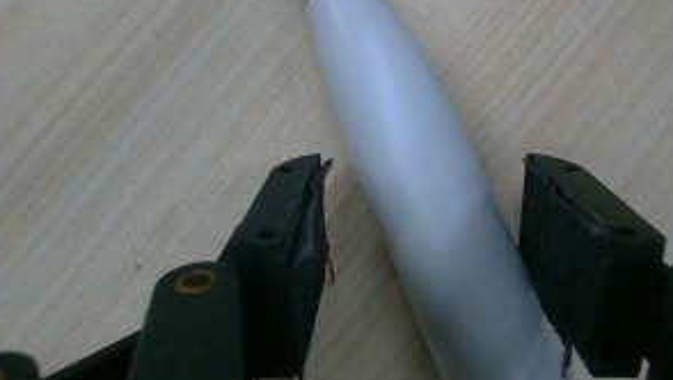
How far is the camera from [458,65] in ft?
0.38

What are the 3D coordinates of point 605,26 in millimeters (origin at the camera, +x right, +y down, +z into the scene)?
(66, -40, 113)

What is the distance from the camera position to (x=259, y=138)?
0.12 metres

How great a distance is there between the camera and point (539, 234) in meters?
0.09

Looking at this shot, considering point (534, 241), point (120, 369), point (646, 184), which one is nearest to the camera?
point (120, 369)

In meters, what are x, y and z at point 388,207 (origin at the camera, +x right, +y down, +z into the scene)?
(0.011, 0.003, 0.103)

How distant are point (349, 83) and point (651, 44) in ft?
0.25

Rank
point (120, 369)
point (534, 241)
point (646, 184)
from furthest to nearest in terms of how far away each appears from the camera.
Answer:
point (646, 184), point (534, 241), point (120, 369)

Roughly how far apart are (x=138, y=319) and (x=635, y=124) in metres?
0.13

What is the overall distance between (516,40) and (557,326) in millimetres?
70

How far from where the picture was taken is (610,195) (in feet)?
0.24

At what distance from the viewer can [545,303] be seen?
0.08 meters

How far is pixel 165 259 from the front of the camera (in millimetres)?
123

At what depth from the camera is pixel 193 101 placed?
124 millimetres

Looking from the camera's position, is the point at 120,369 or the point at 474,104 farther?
the point at 474,104

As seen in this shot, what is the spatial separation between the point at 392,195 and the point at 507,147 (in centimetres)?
3.4

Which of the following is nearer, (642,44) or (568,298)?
(568,298)

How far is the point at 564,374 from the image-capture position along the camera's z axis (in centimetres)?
8.4

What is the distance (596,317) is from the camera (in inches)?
2.63

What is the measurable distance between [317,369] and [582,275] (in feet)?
0.23

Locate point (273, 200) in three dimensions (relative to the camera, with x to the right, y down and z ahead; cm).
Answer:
(-1.0, 0.2, 8.1)

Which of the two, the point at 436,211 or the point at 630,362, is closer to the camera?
the point at 630,362

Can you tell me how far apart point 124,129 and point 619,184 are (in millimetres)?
120
